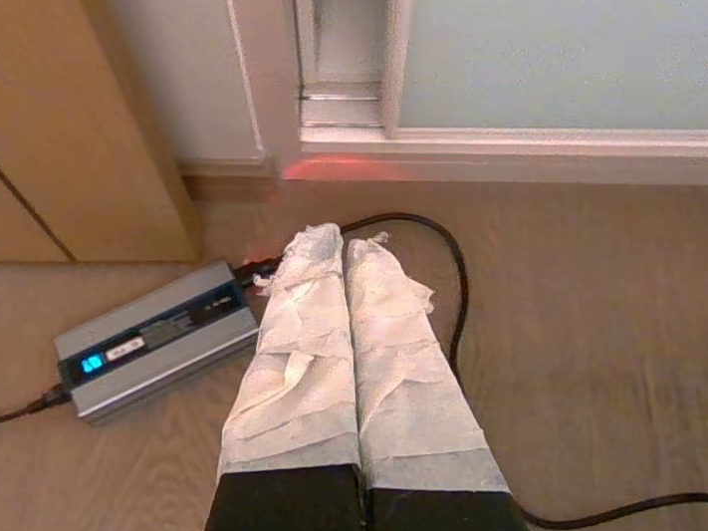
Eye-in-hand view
| the grey power adapter @ <157, 338> range from camera | 69.7 centimetres |
| camera range to the spot at pixel <103, 79> | 48.6 centimetres |
| depth reading for the spot at pixel <97, 221> | 68.1 centimetres |
| the spot at pixel <65, 328> distance from lens | 75.7 centimetres |
| distance from camera to the spot at pixel <571, 491> | 69.4 centimetres |
| the grey power adapter @ <157, 338> to the spot at pixel <569, 456> straight line | 45.8 centimetres |
| true distance the spot at pixel <97, 221> to the spot at pixel <620, 410> | 60.3 centimetres |
